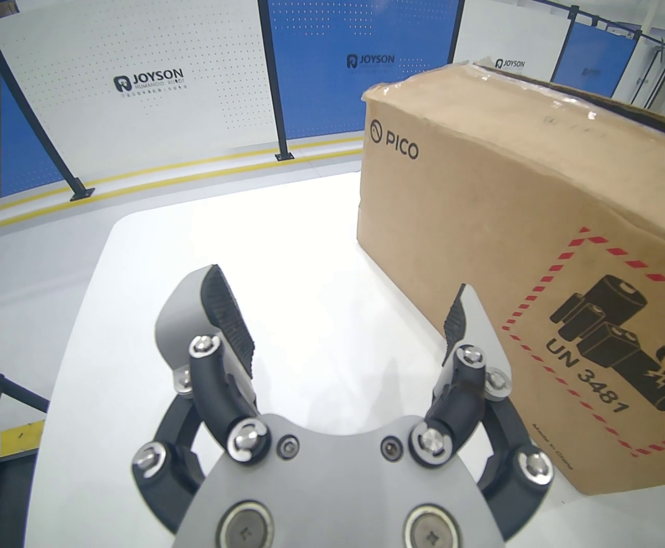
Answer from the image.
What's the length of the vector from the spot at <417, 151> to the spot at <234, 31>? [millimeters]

2008 millimeters

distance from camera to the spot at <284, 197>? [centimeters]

Close to 40.2 centimeters.

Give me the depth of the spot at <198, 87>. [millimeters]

The depth is 1555 millimeters.

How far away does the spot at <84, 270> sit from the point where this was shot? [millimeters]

1171 millimeters or so.

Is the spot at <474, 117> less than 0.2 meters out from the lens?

yep

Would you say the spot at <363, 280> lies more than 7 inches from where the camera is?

yep

